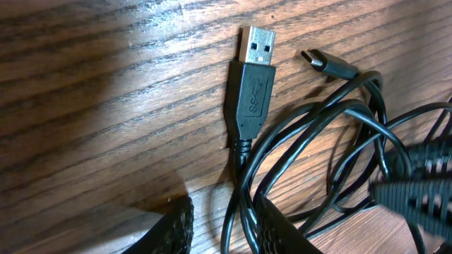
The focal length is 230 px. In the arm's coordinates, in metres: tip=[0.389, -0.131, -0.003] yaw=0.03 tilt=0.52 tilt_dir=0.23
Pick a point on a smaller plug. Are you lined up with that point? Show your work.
Smaller plug: at (327, 63)
Going straight down, the gripper lands at: (214, 196)
Offset right in the image ≈ 0.049 m
Offset up in the image ≈ 0.058 m
Image right, in the arm's axes = (cos(yaw), sin(yaw)) = (cos(0.03), sin(0.03)) = (1.000, 0.030)
Image up, in the arm's axes = (-sin(yaw), cos(yaw)) = (-0.030, 1.000)
Move = offset right * image right + offset up * image up = 0.049 * (1.000, 0.030) + 0.058 * (-0.030, 1.000) = (0.047, 0.059) m
Goal = tip + move = (0.389, -0.131) + (0.047, 0.059) = (0.436, -0.072) m
Length of the move = sqrt(0.047^2 + 0.059^2) = 0.075 m
Lined up (within 0.02 m)? 0.075 >= 0.02, so no
